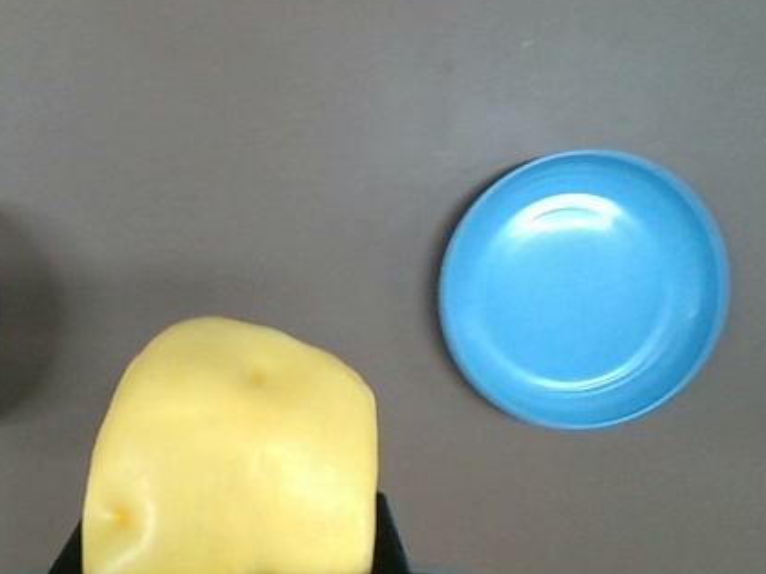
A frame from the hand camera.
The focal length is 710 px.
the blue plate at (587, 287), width Looks like 203 mm.
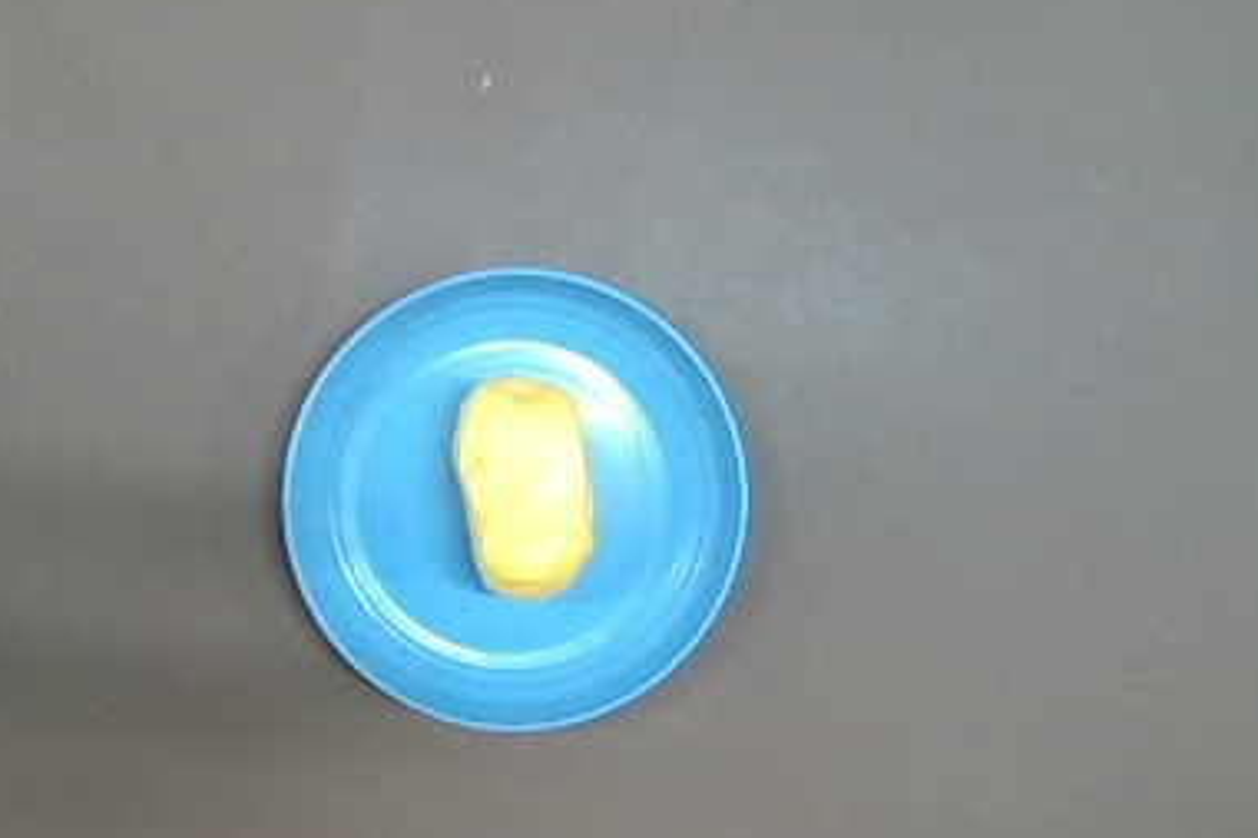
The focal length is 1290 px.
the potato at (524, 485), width Looks like 52 mm.
